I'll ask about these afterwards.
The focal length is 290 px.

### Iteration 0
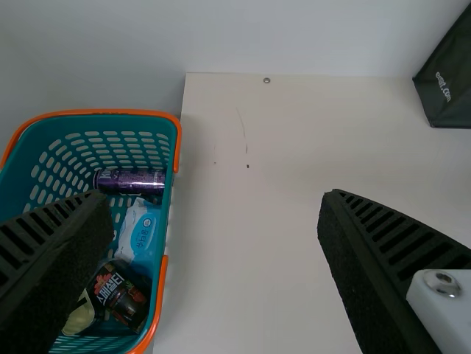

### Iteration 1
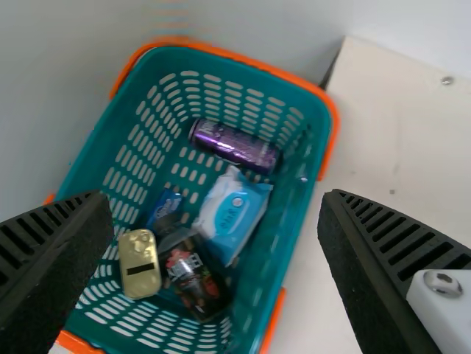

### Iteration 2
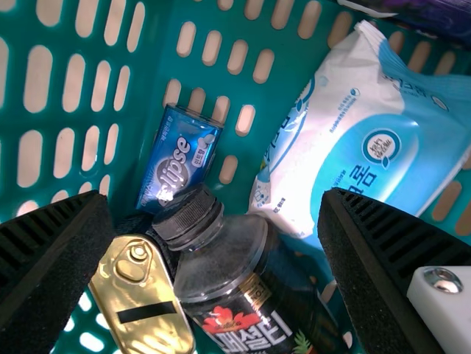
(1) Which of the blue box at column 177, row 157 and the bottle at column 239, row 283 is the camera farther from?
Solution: blue box
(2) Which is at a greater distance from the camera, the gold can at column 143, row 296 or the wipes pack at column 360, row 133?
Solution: gold can
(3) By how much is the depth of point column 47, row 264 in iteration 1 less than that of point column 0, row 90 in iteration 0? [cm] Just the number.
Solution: 46.2
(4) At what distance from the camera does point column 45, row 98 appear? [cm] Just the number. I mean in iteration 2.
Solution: 11.7
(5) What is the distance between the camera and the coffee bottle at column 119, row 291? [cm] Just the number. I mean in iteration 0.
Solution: 46.7
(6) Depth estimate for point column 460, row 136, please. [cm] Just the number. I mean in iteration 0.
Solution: 53.6
